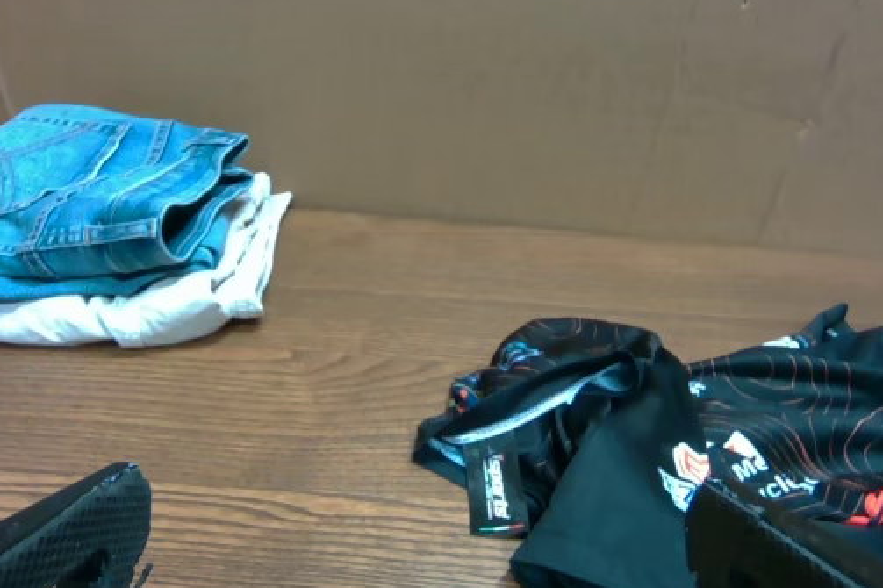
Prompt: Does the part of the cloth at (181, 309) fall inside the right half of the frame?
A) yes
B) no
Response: B) no

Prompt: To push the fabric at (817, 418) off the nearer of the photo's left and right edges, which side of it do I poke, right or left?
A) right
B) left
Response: B) left

